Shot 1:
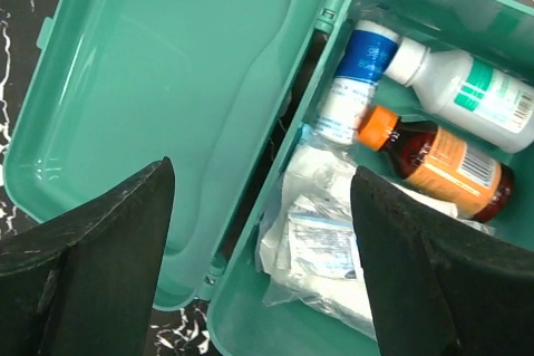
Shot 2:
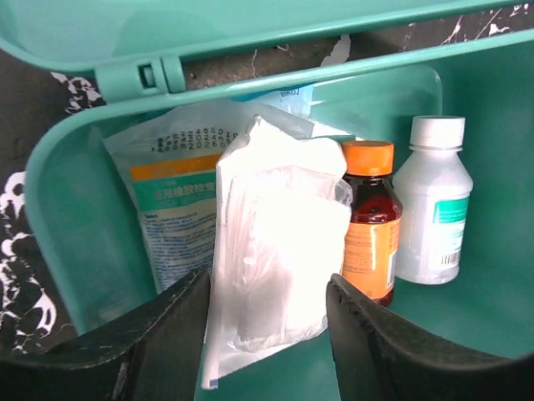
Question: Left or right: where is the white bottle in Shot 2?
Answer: right

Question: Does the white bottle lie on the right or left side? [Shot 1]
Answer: right

